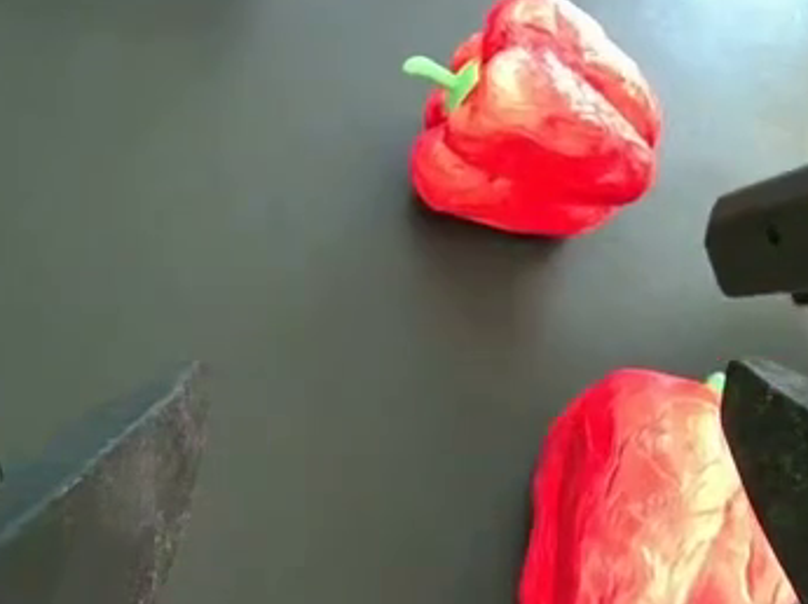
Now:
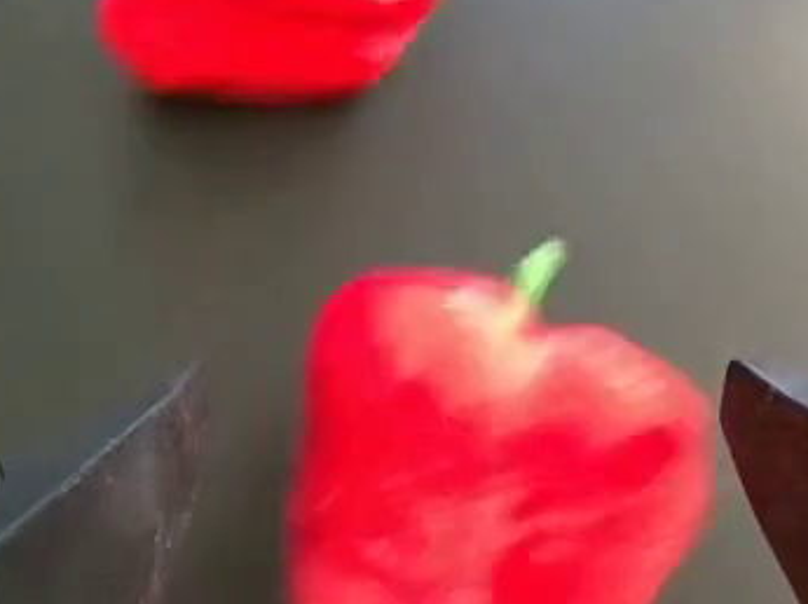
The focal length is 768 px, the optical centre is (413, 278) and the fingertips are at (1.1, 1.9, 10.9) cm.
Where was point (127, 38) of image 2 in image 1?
[433, 170]
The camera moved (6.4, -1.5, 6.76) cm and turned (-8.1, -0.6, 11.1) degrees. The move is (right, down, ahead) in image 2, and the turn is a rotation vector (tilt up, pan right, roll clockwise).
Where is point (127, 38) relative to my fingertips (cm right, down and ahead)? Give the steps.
Match in image 1: (433, 170)
Lens distortion: small
With the camera's turn undone = (433, 170) rotated by (8.1, 0.6, -11.1) degrees = (409, 54)
Disparity in x = 409 - 127 = 282 px
Pixels from centre = 409 - 413 = -4 px
Depth = (focal length * move right - pixels from centre * move ahead) / disparity = (768 * 6.4 - (-4) * 6.76) / 282 = (4915.2 - (-27.04)) / 282 = 4942.24 / 282 = 17.5 cm
Right of the camera = (x - centre x) * depth / focal length = (127 - 413) * 17.5 / 768 = -6.5 cm
Down from the camera = (y - centre y) * depth / focal length = (38 - 278) * 17.5 / 768 = -5.5 cm
Offset = (right, down, depth) - fingertips = (-6.5, -5.5, 17.5) - (1.1, 1.9, 10.9) = (-7.6, -7.4, 6.6) cm
Would the fingertips close on that exact spot? no
